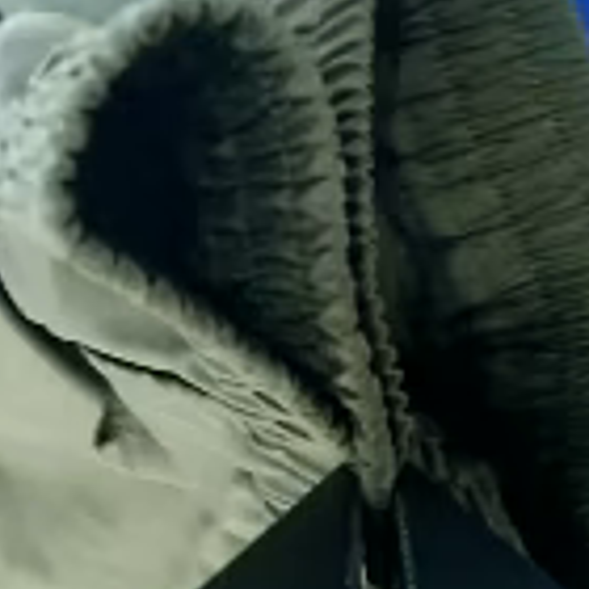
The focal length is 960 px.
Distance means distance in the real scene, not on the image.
Question: How much is the distance from point (490,578) to point (494,561)? Reply in plain English.
Answer: Looks like 0.2 inches.

Question: distance between point (283,536) and point (498,574)? Reply in plain English.
Answer: Close to 1.1 inches.

Question: Find the real distance, not the image one, between point (271,578) and point (326,506). Reply in plain English.
Answer: Roughly 1.0 inches in a straight line.

Question: Tell me how far into the scene point (494,561) sits, measured from the camera. Reply in plain English.
Answer: It's roughly 4.7 inches from the lens.

Question: Find the distance between point (490,578) and the camera. Reply in plain English.
Answer: Roughly 4.5 inches.

